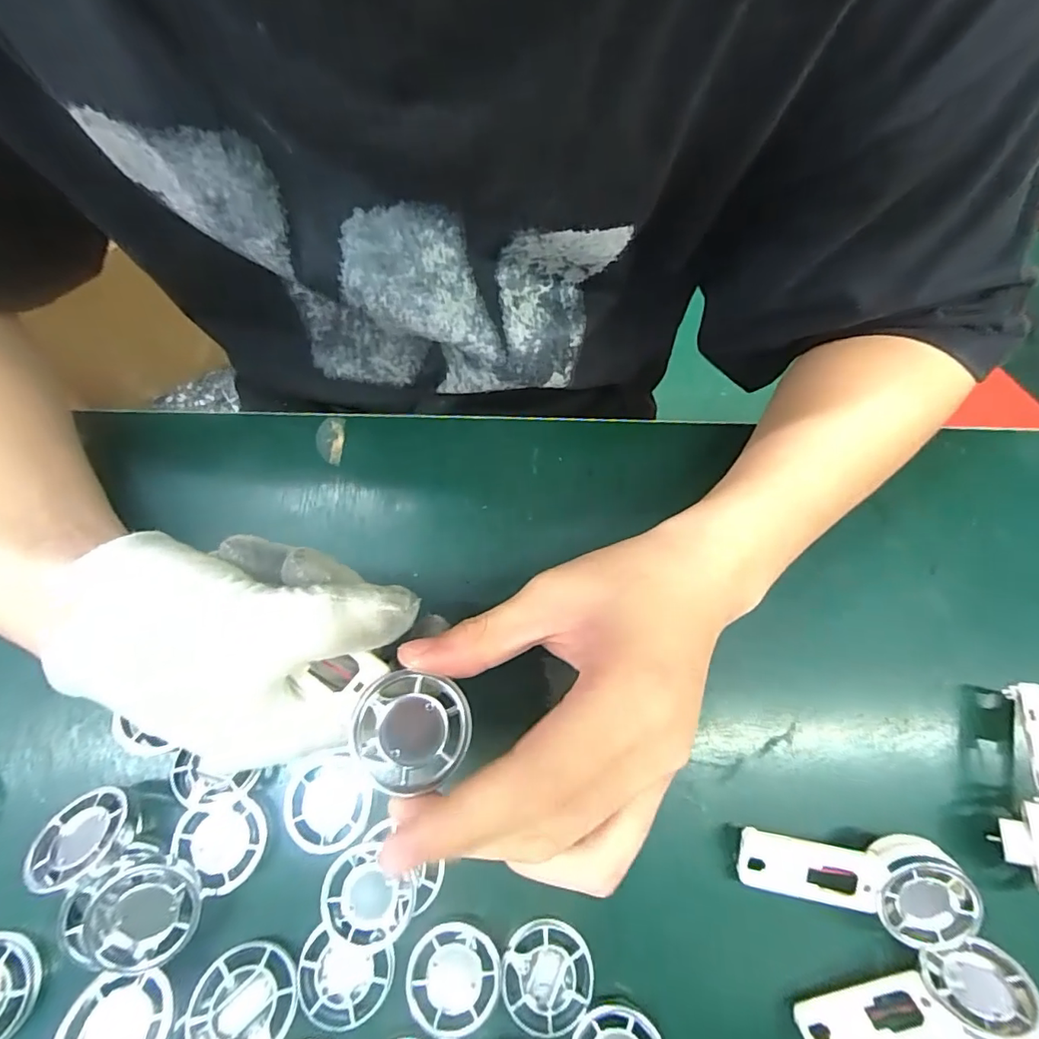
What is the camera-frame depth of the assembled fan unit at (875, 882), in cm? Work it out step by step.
Edges: (741, 830), (983, 920)
Physical span across the line of sight ≈ 11.3 cm
Span in pixels = √((983 − 741)² + (920 − 830)²) = 258 px
Focal length ≈ 530 px
Distance from the camera = focal length × physical span / span in pixels = 530 × 11.3 / 258 = 23.2 cm
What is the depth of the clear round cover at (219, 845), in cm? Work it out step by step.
Edges: (224, 794), (224, 896)
Physical span across the line of sight ≈ 4.4 cm
Span in pixels = 896 − 794 = 102 px
Distance from the camera = focal length × physical span / span in pixels = 530 × 4.4 / 102 = 22.9 cm
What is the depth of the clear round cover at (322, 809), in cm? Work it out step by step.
Edges: (328, 750), (328, 854)
Physical span across the line of sight ≈ 4.7 cm
Span in pixels = 854 − 750 = 104 px
Distance from the camera = focal length × physical span / span in pixels = 530 × 4.7 / 104 = 24.0 cm
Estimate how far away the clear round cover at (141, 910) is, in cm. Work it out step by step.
Edges: (83, 916), (200, 916)
Physical span across the line of sight ≈ 4.7 cm
Span in pixels = 200 − 83 = 117 px
Distance from the camera = focal length × physical span / span in pixels = 530 × 4.7 / 117 = 21.3 cm
